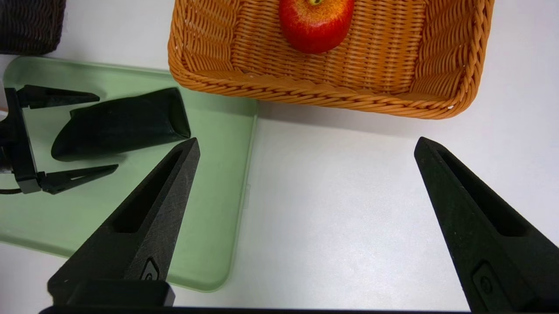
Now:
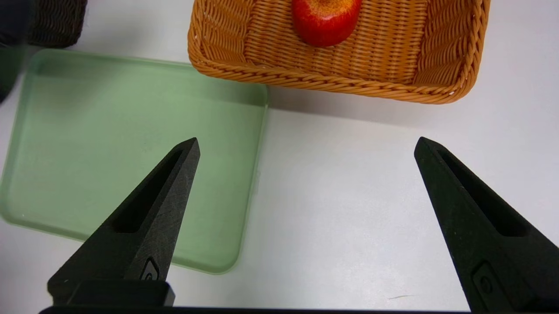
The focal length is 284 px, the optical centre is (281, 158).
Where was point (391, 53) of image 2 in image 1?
[387, 59]
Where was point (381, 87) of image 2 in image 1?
[374, 101]
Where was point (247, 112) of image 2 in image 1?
[236, 122]
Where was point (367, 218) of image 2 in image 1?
[362, 233]
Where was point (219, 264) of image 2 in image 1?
[210, 281]
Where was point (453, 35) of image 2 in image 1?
[453, 42]
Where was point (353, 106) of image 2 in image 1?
[346, 115]
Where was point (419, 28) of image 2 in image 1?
[417, 31]
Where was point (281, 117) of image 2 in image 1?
[271, 127]
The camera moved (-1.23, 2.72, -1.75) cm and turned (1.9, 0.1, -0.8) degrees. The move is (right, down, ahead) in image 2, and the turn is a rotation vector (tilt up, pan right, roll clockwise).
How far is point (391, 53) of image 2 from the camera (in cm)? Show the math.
Match in image 1: (387, 59)
Lens distortion: small
Corrected for the turn = (387, 59) rotated by (-1.9, -0.1, 0.8) degrees = (387, 71)
Disparity in y = 71 - 53 = 18 px
Pixels from centre = 71 - 158 = -87 px
Depth = (focal length * move down - pixels from centre * move ahead) / disparity = (284 * 2.72 - (-87) * (-1.75)) / 18 = (772.48 - 152.25) / 18 = 620.23 / 18 = 34.5 cm
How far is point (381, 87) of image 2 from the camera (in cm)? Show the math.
Match in image 1: (374, 101)
Lens distortion: small
Corrected for the turn = (374, 101) rotated by (-1.9, -0.1, 0.8) degrees = (374, 112)
Disparity in y = 112 - 87 = 25 px
Pixels from centre = 112 - 158 = -46 px
Depth = (focal length * move down - pixels from centre * move ahead) / disparity = (284 * 2.72 - (-46) * (-1.75)) / 25 = (772.48 - 80.5) / 25 = 691.98 / 25 = 27.7 cm
